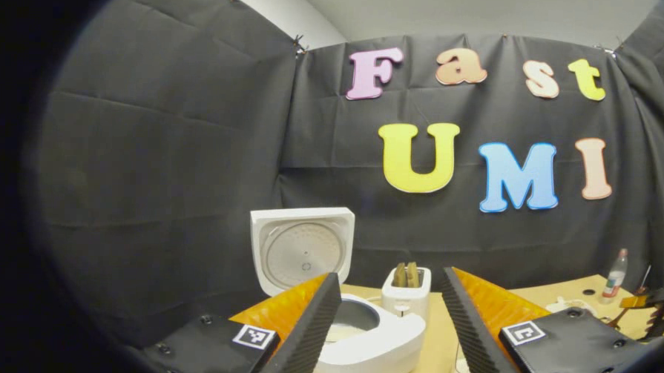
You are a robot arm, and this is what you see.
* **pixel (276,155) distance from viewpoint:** 130.8 centimetres.
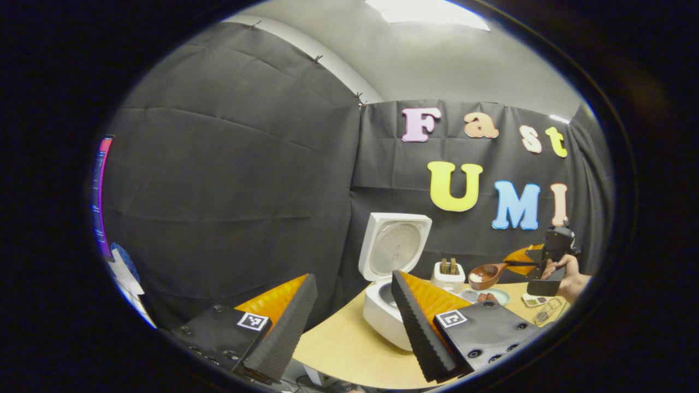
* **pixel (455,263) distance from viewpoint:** 63.6 centimetres.
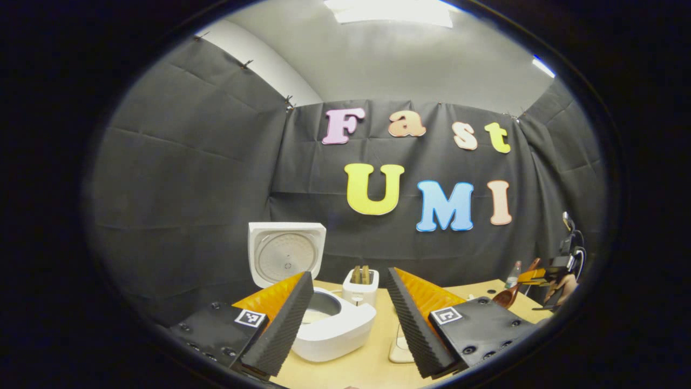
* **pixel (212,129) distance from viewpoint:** 67.0 centimetres.
